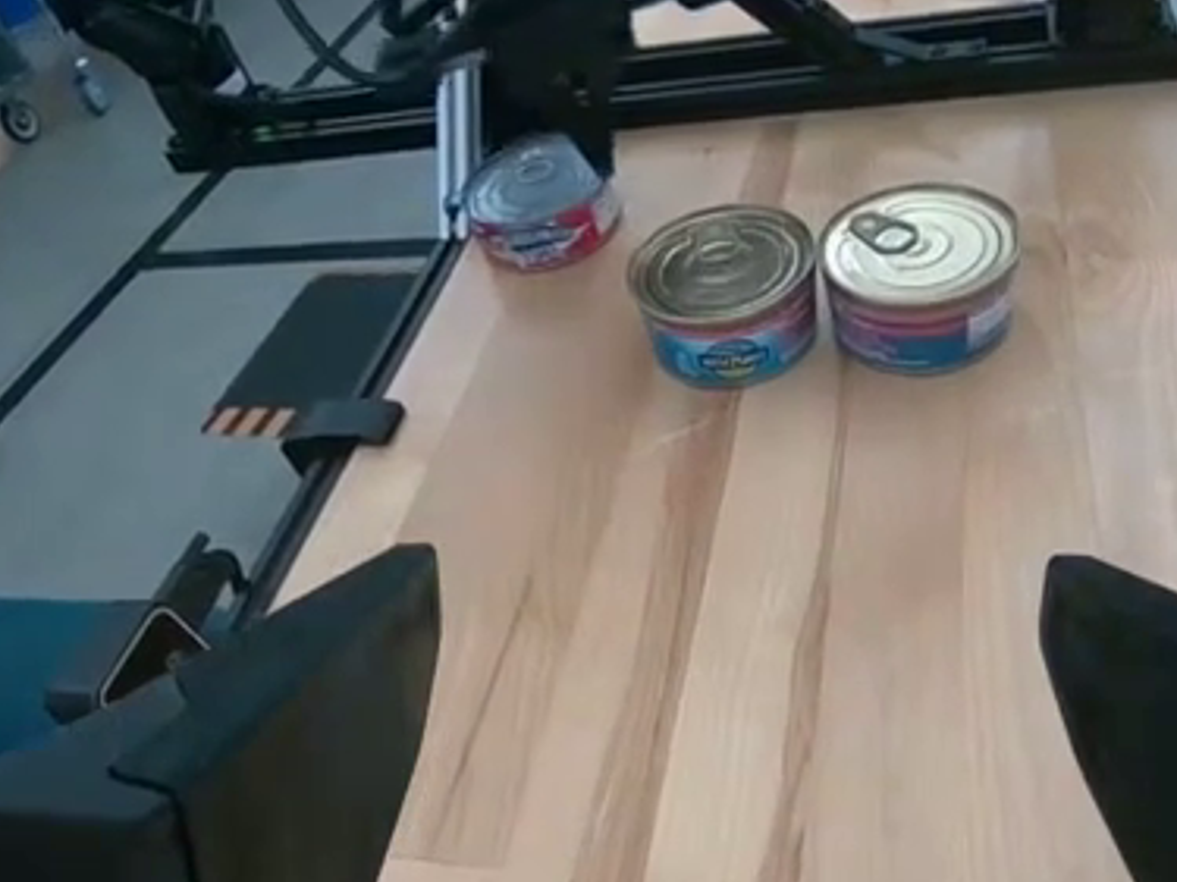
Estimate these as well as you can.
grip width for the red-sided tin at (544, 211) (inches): 3
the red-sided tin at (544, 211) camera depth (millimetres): 537
